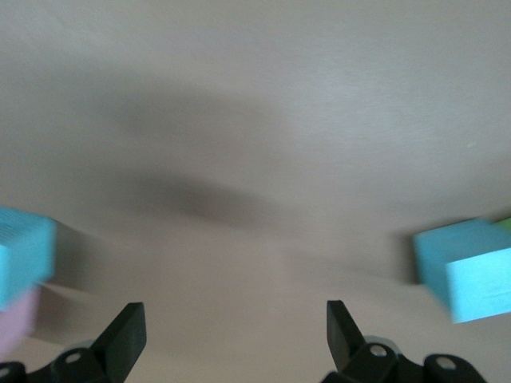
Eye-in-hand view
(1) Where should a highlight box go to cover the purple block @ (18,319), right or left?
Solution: Left
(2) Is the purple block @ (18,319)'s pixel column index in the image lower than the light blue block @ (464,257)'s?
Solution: Yes
